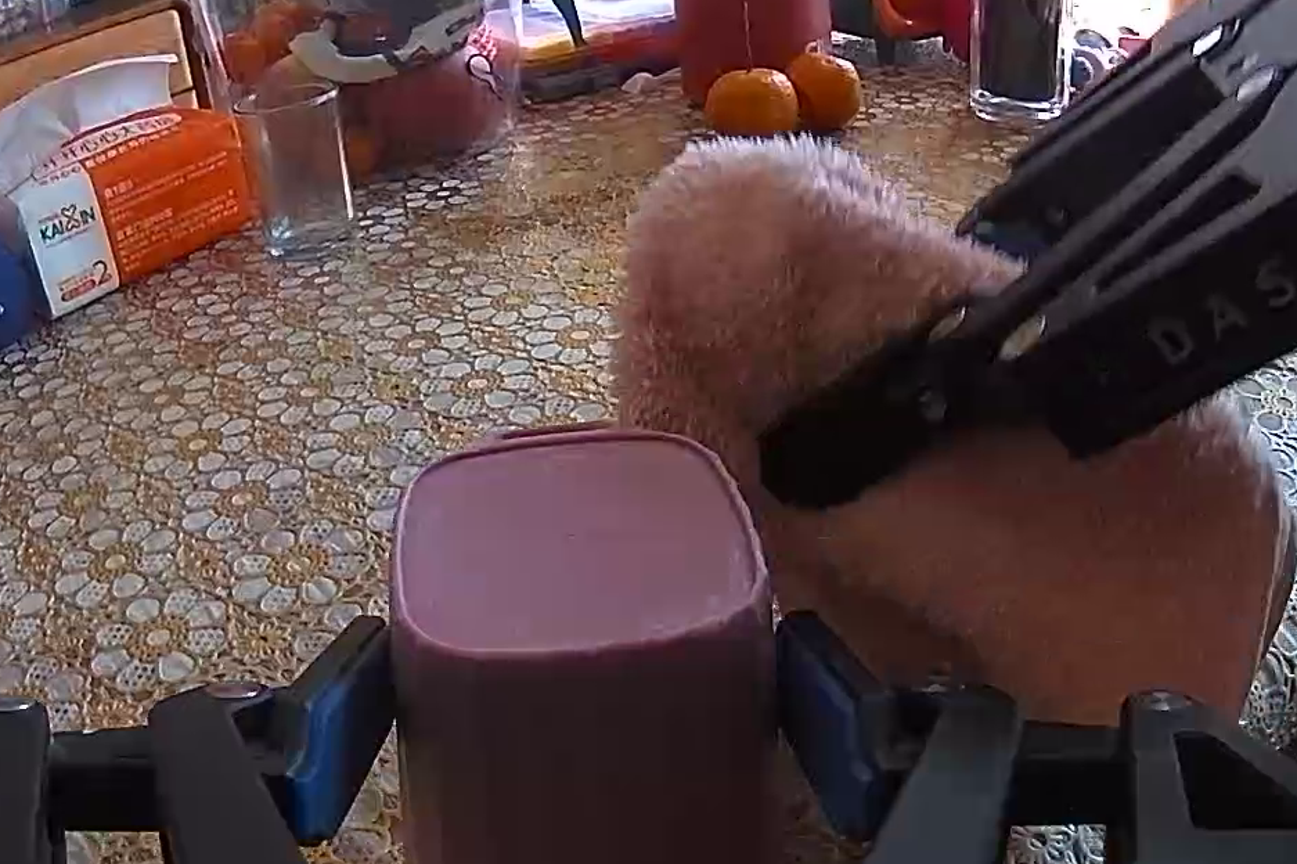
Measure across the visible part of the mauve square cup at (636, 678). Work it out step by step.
Real size ≈ 4.6 cm
Edges: (395, 685), (773, 675)
Size in the image = √((773 - 395)² + (685 - 675)²) = 378 px
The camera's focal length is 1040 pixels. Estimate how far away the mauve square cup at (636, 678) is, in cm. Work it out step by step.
Depth = focal length × real size / size in the image = 1040 × 4.6 / 378 = 12.7 cm
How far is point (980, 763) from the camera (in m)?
0.08
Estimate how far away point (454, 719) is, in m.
0.12
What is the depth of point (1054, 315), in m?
0.14
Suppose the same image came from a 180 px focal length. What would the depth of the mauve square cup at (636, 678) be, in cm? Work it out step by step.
Depth = focal length × real size / size in the image = 180 × 4.6 / 378 = 2.2 cm
